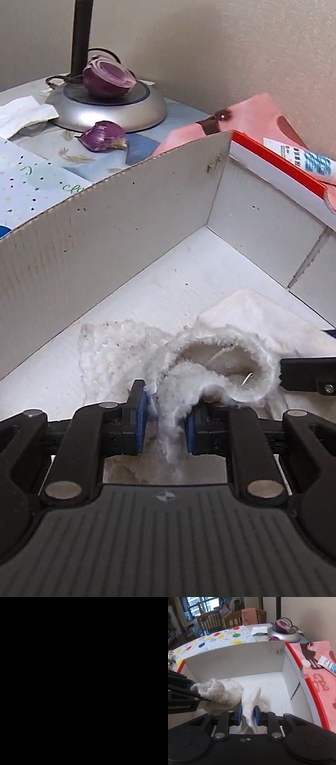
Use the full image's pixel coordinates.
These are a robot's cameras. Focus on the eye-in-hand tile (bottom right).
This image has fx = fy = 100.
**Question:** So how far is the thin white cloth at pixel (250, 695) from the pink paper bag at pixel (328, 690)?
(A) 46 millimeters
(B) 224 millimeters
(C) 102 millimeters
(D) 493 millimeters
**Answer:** (B)

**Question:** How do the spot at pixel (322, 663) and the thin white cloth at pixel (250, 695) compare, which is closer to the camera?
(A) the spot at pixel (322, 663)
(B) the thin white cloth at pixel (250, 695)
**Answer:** (B)

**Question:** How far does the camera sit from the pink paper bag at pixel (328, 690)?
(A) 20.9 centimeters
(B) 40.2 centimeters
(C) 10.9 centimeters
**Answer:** (A)

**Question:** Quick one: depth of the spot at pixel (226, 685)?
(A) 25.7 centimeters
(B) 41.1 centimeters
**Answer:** (A)

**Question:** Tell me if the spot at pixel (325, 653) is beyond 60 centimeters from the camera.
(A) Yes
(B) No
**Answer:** (B)

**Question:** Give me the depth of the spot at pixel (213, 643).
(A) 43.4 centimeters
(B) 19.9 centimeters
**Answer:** (A)

